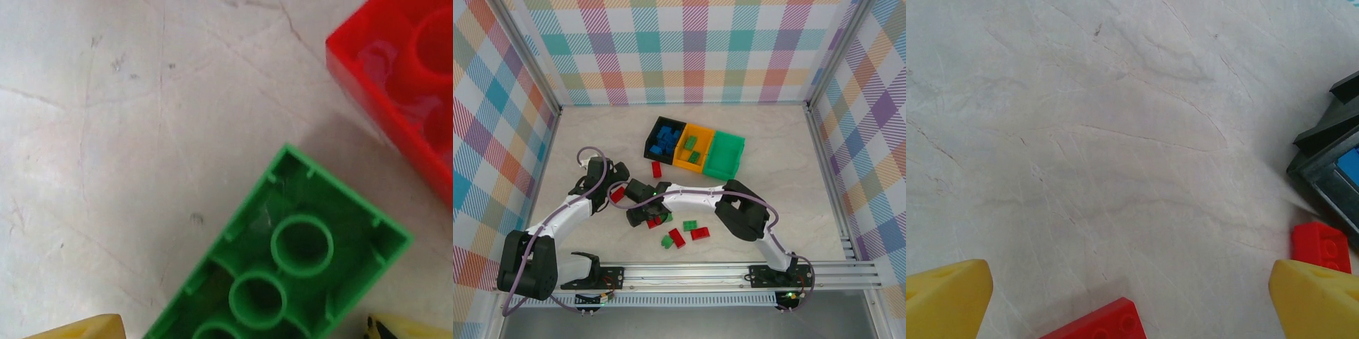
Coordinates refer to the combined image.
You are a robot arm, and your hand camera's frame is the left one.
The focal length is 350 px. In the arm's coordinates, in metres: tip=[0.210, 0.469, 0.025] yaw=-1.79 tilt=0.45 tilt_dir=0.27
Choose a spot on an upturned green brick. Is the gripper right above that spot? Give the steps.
Upturned green brick: pixel (269, 279)
Where the gripper would land: (243, 332)
Error right in the image ≈ 0.009 m
Error up in the image ≈ 0.018 m
Image right, in the arm's axes = (cos(yaw), sin(yaw)) = (cos(-1.79), sin(-1.79)) = (-0.217, -0.976)
Image up, in the arm's axes = (-sin(yaw), cos(yaw)) = (0.976, -0.217)
Move = error right × image right + error up × image up = 0.009 × (-0.217, -0.976) + 0.018 × (0.976, -0.217) = (0.016, -0.013) m
New position = tip + move = (0.210, 0.469) + (0.016, -0.013) = (0.226, 0.456) m
Distance to move = √(0.016² + (-0.013)²) = 0.021 m
Lined up (within 0.02 m)? 0.021 ≥ 0.02, so no
